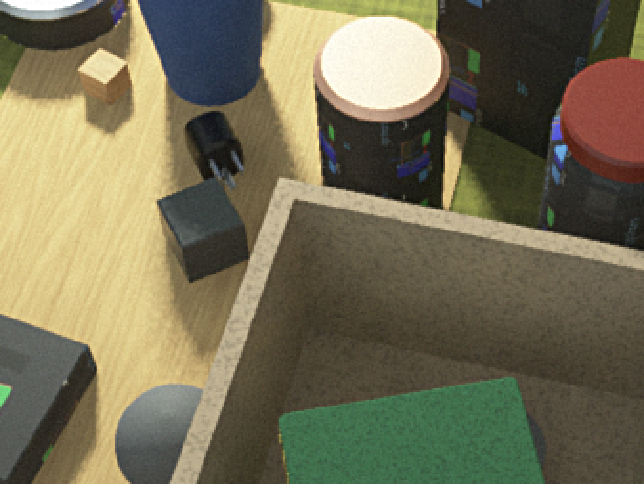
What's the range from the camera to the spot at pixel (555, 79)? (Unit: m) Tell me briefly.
Somewhere near 0.727 m.
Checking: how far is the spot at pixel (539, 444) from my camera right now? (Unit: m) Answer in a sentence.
The camera is 0.660 m from the spot at pixel (539, 444).
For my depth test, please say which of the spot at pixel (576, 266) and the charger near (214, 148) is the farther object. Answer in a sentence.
The charger near (214, 148) is deeper.
